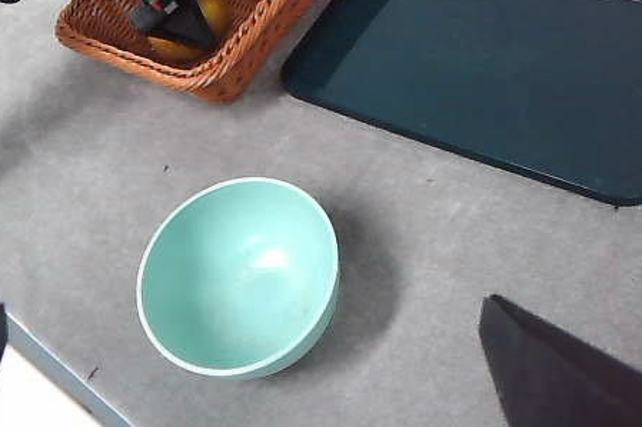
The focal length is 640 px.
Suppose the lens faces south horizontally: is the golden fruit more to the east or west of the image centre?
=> east
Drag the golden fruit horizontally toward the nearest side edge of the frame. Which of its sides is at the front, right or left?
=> left
